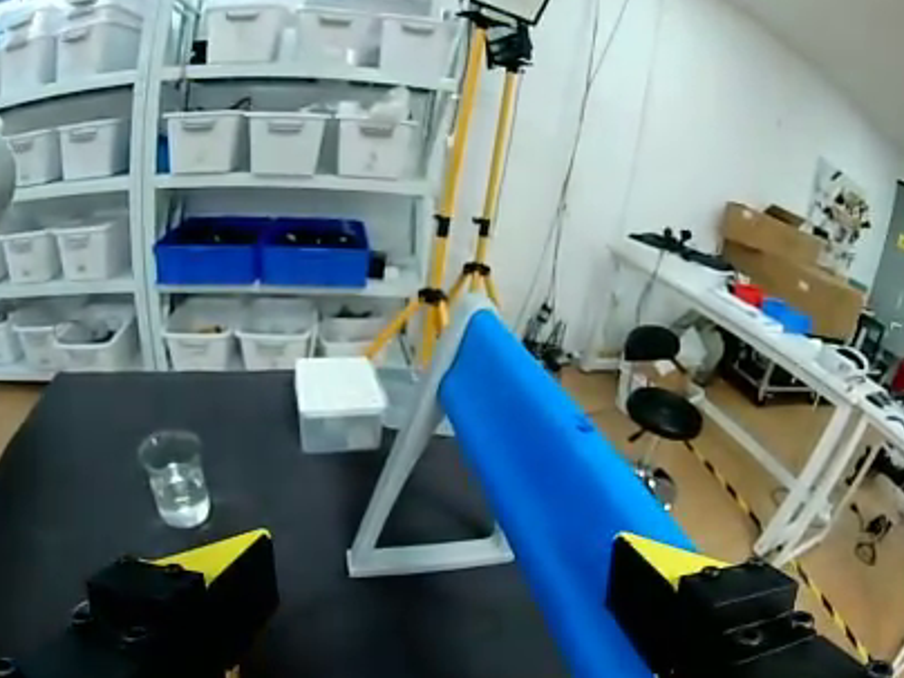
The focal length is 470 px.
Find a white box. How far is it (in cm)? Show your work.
Location: (339, 388)
Endpoints: (298, 406), (385, 406)
Size in pixels = 385 - 298 = 87 px
Real size ≈ 10.3 cm
Depth = focal length · real size / size in pixels = 470 · 10.3 / 87 = 55.6 cm
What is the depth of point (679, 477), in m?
1.883
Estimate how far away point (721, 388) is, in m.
2.810
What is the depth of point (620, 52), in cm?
207.3
